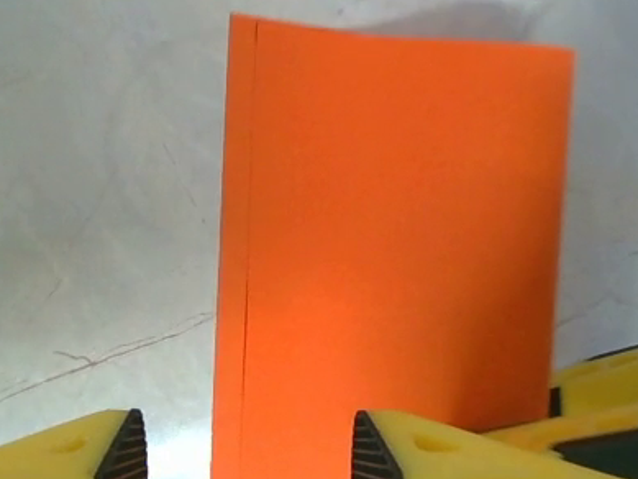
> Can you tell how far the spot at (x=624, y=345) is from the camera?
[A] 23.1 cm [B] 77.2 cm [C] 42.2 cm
A
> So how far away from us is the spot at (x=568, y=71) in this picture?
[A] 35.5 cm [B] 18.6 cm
B
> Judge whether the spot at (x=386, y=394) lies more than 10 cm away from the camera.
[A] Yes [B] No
A
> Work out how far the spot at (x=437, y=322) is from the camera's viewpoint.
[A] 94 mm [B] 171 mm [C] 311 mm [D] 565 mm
B
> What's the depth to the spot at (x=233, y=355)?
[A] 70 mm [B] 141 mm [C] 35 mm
B
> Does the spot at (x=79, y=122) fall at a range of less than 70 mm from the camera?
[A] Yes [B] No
B
